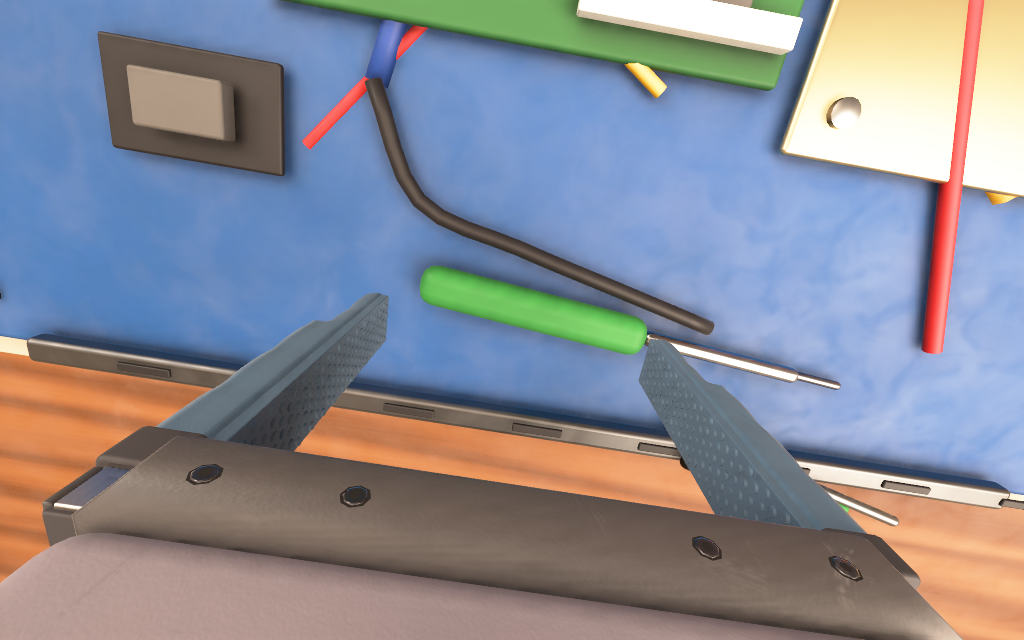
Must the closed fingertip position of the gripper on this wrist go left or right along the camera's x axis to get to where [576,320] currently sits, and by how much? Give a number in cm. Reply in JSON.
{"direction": "right", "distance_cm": 3.8}

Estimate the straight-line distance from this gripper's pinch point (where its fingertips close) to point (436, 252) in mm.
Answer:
97

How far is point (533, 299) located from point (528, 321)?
0.014 m

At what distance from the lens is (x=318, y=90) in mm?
242

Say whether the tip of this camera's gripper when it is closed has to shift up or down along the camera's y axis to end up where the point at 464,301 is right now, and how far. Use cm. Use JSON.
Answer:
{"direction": "up", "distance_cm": 2.1}

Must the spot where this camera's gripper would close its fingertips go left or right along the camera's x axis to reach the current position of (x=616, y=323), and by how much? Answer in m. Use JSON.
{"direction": "right", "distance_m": 0.063}

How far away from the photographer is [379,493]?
0.227ft

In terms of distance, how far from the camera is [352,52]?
0.235 metres

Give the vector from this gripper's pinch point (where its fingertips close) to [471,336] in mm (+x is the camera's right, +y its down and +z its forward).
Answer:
(-31, 2, 81)

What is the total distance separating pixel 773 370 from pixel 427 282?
9.23 inches

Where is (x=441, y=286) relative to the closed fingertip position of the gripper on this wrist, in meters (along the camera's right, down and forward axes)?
(-0.046, -0.030, 0.048)

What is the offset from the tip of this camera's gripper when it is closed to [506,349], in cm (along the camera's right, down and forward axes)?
(-0.6, 1.1, 8.4)

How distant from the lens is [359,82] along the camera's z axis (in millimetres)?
239

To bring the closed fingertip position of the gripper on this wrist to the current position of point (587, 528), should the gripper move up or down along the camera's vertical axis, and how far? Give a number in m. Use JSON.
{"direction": "down", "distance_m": 0.025}

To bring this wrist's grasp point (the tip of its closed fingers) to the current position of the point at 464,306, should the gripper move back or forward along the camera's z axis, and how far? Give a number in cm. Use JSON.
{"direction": "forward", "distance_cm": 5.2}

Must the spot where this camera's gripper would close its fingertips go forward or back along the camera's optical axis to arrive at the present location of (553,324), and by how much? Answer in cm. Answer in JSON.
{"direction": "forward", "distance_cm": 5.4}

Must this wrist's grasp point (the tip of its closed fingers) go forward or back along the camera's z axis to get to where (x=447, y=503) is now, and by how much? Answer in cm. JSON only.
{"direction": "back", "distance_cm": 13.9}

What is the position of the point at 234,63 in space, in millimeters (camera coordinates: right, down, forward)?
(-153, -141, 230)

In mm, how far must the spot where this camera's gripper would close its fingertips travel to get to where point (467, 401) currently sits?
106

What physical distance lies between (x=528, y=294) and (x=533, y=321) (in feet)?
0.056
